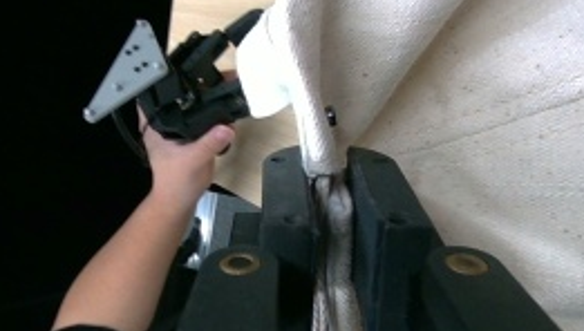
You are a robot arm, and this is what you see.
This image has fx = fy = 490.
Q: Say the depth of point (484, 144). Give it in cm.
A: roughly 16.1 centimeters
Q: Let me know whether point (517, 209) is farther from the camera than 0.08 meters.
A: yes
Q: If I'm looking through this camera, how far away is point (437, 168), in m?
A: roughly 0.164 meters
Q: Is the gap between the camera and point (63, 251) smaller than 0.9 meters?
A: no
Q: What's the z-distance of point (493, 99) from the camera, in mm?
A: roughly 159 millimeters
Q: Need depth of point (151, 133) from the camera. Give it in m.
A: roughly 0.416 meters
